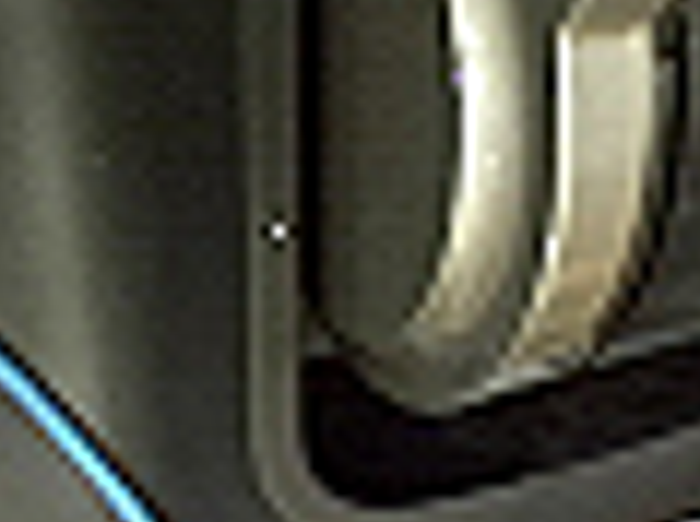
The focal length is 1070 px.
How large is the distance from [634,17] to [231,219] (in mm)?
86

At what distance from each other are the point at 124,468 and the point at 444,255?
0.321 feet

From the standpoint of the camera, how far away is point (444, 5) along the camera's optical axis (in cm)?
15.3

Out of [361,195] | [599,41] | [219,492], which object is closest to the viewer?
[599,41]

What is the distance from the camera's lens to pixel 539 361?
176mm

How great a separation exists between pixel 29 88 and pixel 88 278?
38 mm

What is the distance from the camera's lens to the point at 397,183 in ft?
0.57

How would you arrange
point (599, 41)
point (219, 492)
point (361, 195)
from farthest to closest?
point (219, 492) > point (361, 195) > point (599, 41)

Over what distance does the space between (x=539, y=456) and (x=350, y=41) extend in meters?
0.13

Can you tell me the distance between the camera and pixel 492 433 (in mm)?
268

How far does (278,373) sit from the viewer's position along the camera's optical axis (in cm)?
20.9

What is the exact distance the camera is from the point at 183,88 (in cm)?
19.5

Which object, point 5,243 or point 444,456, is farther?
point 444,456

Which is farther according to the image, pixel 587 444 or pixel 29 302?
pixel 587 444

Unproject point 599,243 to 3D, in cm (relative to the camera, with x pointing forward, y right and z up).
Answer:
(15.7, 3.7, 0.3)

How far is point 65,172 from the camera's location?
0.21 metres

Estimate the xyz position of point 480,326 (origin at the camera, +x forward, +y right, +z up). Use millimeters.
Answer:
(171, 21, -11)

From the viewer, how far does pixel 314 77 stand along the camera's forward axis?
7.59 inches

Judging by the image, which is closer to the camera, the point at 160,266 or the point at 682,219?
the point at 682,219

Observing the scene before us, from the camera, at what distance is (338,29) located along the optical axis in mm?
182

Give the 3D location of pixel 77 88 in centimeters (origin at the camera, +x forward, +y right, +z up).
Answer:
(20.3, -5.0, 3.2)

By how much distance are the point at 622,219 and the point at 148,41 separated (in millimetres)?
92

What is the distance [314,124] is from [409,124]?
32 mm
